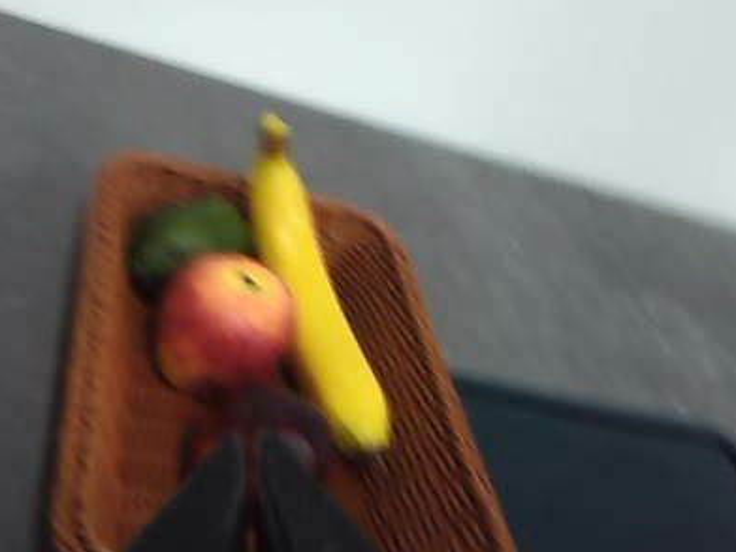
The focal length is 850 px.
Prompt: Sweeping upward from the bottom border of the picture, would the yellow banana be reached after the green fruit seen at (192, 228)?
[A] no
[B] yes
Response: A

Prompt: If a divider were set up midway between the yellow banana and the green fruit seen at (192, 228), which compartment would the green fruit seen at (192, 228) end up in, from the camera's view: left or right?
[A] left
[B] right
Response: A

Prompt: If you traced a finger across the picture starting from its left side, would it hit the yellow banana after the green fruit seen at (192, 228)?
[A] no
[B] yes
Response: B

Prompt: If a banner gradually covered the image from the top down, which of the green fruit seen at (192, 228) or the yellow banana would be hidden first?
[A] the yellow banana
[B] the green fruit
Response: B

